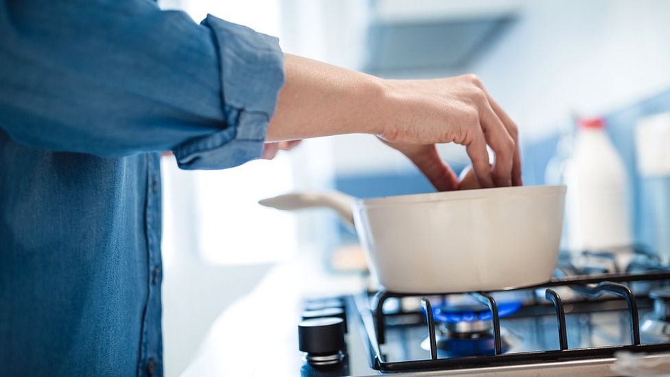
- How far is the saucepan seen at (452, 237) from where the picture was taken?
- The camera is 0.738 meters from the saucepan seen at (452, 237).
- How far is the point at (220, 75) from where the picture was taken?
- The camera is 0.614 meters from the point at (220, 75).
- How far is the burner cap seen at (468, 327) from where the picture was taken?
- The camera is 0.782 meters from the burner cap seen at (468, 327).
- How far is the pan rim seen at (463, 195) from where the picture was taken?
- The camera is 0.731 meters from the pan rim seen at (463, 195).
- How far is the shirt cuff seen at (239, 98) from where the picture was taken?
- The camera is 0.621 meters from the shirt cuff seen at (239, 98).
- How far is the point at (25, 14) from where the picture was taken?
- The camera is 0.571 meters from the point at (25, 14).
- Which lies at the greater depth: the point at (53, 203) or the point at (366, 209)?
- The point at (366, 209) is more distant.
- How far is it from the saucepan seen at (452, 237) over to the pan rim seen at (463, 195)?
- Roughly 0.038 meters.
